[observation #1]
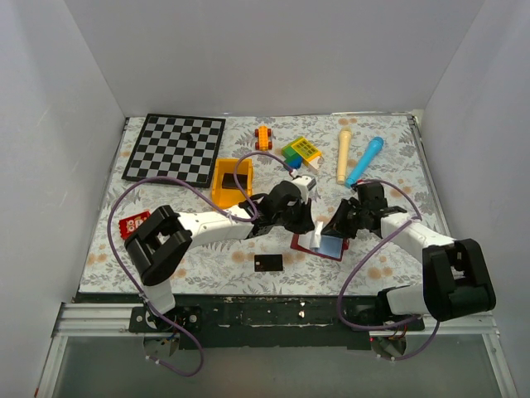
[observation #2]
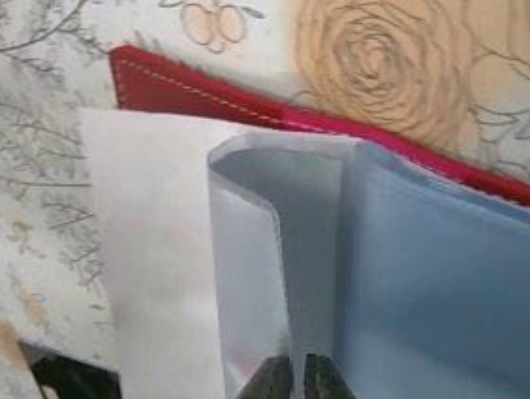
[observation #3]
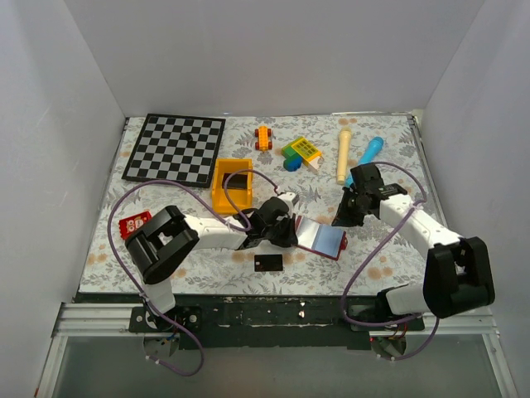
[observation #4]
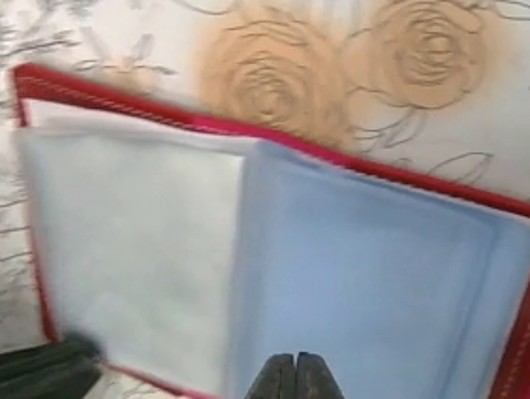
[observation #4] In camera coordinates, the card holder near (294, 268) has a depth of 8.3 inches.
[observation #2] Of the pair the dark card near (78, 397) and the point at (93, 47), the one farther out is the dark card near (78, 397).
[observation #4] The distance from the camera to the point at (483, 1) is 6.3 inches.
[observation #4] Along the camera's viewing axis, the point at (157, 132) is 8.2 inches out.
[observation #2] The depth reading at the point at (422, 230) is 5.9 inches.
